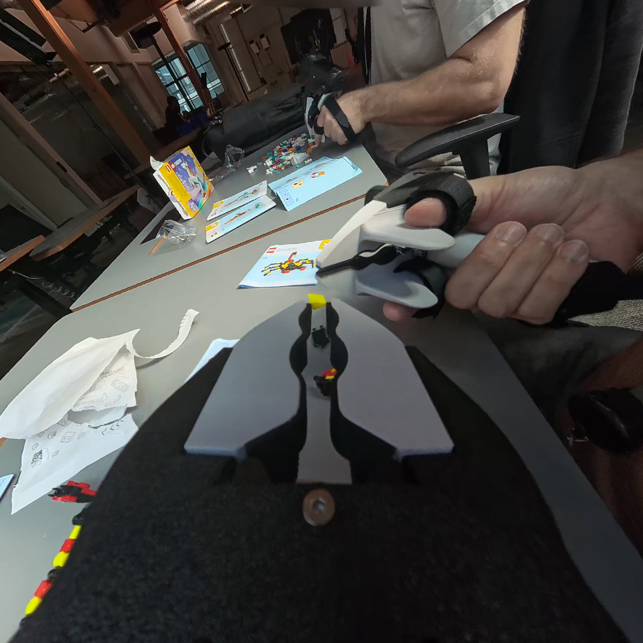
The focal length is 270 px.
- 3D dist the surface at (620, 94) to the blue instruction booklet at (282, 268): 790 mm.
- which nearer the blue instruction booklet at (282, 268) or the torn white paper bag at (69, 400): The torn white paper bag.
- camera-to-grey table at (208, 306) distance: 406 mm.
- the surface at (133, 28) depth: 4899 mm.
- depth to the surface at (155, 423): 68 mm.
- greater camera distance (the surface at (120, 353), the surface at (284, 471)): The surface at (120, 353).
